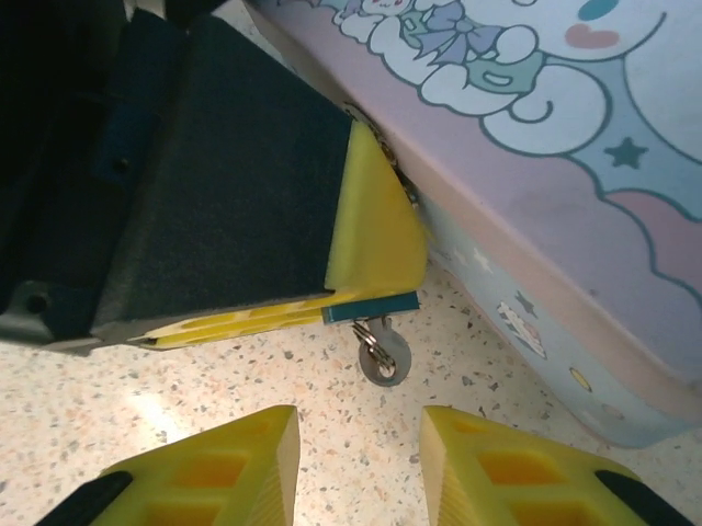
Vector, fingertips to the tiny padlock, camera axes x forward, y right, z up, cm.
(0.7, 0.3, 2.5)

